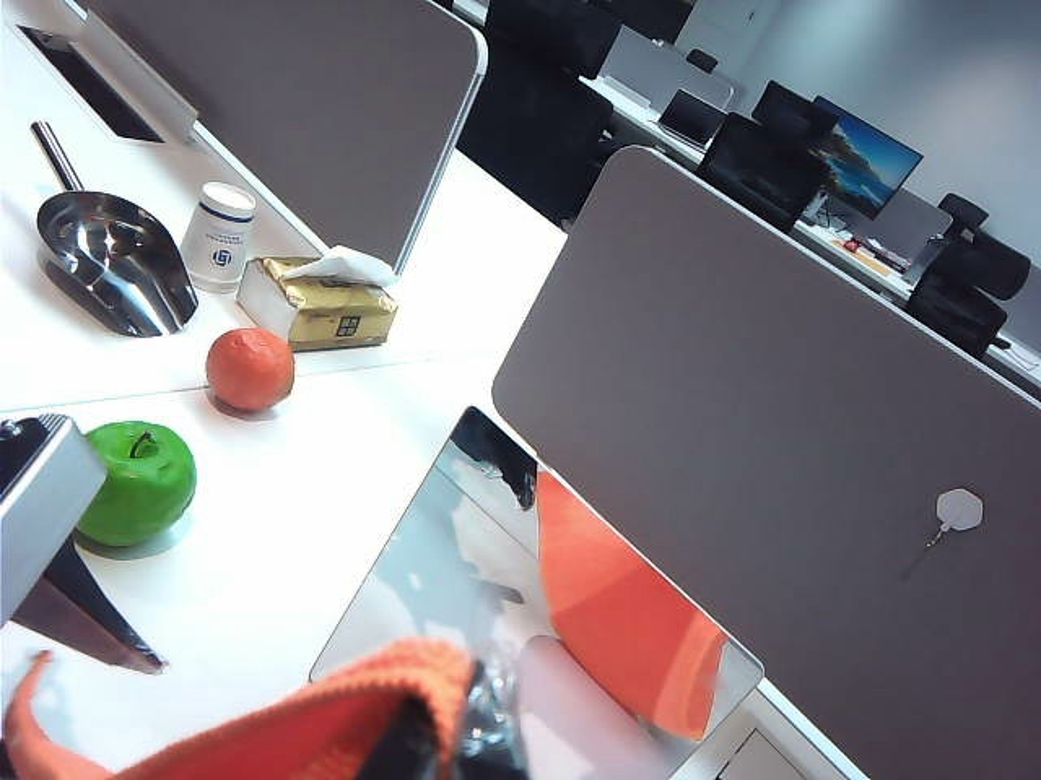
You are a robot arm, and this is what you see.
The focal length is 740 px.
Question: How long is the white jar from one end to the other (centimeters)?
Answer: 11.3

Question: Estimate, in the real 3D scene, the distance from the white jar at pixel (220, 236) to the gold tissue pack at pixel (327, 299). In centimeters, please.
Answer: 13.0

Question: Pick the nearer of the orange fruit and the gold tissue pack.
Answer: orange fruit

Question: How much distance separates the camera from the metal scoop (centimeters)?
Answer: 71.0

